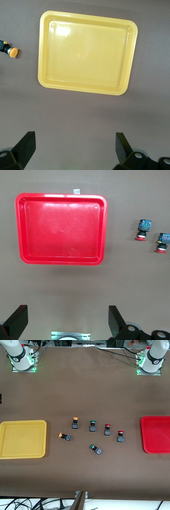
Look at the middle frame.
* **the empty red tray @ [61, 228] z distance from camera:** 53.6 centimeters
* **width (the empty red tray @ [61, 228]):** 32.8 centimeters
